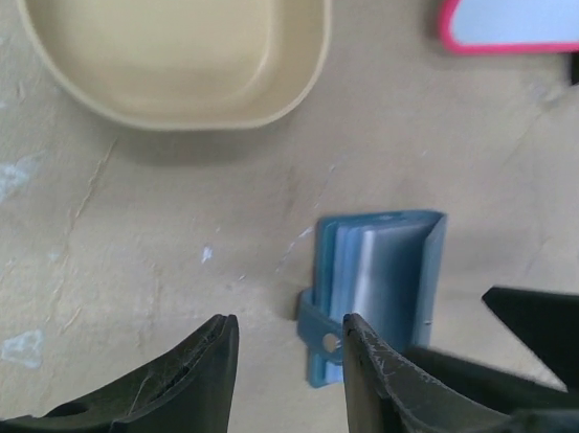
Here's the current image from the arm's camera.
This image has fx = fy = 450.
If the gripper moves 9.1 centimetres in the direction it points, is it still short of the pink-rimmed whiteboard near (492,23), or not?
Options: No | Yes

Yes

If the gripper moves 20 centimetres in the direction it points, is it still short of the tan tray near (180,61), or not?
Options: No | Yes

No

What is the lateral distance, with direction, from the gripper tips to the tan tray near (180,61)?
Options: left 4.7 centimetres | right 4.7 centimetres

left 4.7 centimetres

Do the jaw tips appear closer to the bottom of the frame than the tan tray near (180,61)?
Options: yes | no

yes

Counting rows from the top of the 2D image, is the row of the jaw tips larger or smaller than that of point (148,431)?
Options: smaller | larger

smaller

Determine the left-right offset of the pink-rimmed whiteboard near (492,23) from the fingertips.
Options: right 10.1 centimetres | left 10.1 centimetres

right 10.1 centimetres

